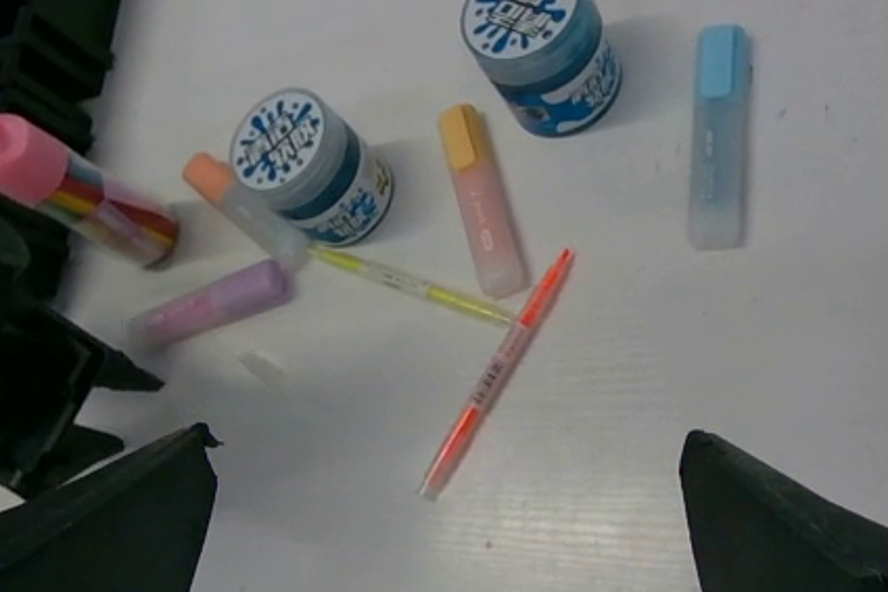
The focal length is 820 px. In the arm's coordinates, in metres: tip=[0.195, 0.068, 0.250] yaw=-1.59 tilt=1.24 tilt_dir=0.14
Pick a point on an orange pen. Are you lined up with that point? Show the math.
Orange pen: at (515, 342)
Spot straight below the gripper: (699, 557)
Offset right in the picture ≈ -0.080 m
Offset up in the picture ≈ 0.106 m
Picture right, in the arm's axes = (cos(yaw), sin(yaw)) = (cos(-1.59), sin(-1.59)) = (-0.019, -1.000)
Picture up, in the arm's axes = (-sin(yaw), cos(yaw)) = (1.000, -0.019)
Move = offset right × picture right + offset up × picture up = -0.080 × (-0.019, -1.000) + 0.106 × (1.000, -0.019) = (0.108, 0.078) m
Target = tip + move = (0.195, 0.068) + (0.108, 0.078) = (0.303, 0.146) m
Length of the move = √(0.108² + 0.078²) = 0.133 m
Lined up (within 0.02 m)? 0.133 ≥ 0.02, so no
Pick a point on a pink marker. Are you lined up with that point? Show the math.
Pink marker: at (24, 162)
Spot straight below the gripper: (699, 557)
Offset right in the picture ≈ -0.316 m
Offset up in the picture ≈ 0.207 m
Picture right, in the arm's axes = (cos(yaw), sin(yaw)) = (cos(-1.59), sin(-1.59)) = (-0.019, -1.000)
Picture up, in the arm's axes = (-sin(yaw), cos(yaw)) = (1.000, -0.019)
Move = offset right × picture right + offset up × picture up = -0.316 × (-0.019, -1.000) + 0.207 × (1.000, -0.019) = (0.213, 0.312) m
Target = tip + move = (0.195, 0.068) + (0.213, 0.312) = (0.408, 0.380) m
Length of the move = √(0.213² + 0.312²) = 0.378 m
Lined up (within 0.02 m)? 0.378 ≥ 0.02, so no
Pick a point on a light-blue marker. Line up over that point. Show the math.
Light-blue marker: at (723, 70)
Spot straight below the gripper: (699, 557)
Offset right in the picture ≈ 0.035 m
Offset up in the picture ≈ 0.228 m
Picture right, in the arm's axes = (cos(yaw), sin(yaw)) = (cos(-1.59), sin(-1.59)) = (-0.019, -1.000)
Picture up, in the arm's axes = (-sin(yaw), cos(yaw)) = (1.000, -0.019)
Move = offset right × picture right + offset up × picture up = 0.035 × (-0.019, -1.000) + 0.228 × (1.000, -0.019) = (0.227, -0.039) m
Target = tip + move = (0.195, 0.068) + (0.227, -0.039) = (0.422, 0.029) m
Length of the move = √(0.227² + (-0.039)²) = 0.230 m
Already lined up (within 0.02 m)? 0.230 ≥ 0.02, so no
